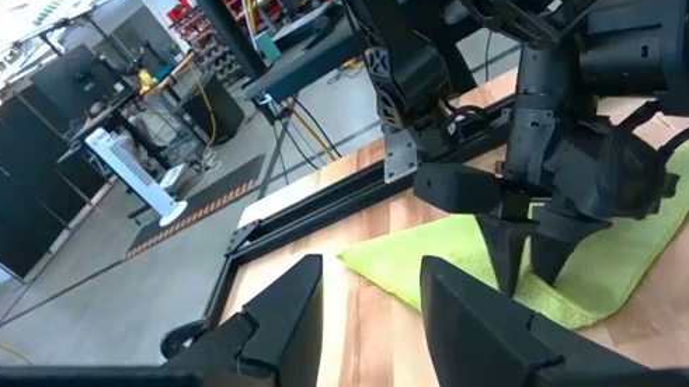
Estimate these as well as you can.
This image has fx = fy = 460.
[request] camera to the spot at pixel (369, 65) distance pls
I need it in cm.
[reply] 53.5 cm
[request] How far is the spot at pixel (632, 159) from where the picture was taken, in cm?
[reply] 27.3 cm
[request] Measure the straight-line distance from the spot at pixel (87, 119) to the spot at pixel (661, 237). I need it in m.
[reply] 4.146 m
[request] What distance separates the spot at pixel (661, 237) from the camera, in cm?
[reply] 35.8 cm
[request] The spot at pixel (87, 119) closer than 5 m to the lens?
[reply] Yes
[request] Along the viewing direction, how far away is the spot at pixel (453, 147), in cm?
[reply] 58.0 cm
